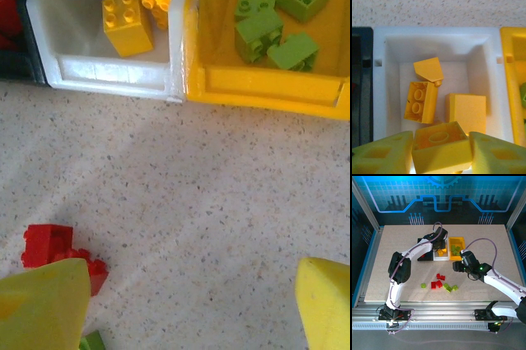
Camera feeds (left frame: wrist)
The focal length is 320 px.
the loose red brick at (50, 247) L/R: left
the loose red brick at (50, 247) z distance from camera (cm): 23.3
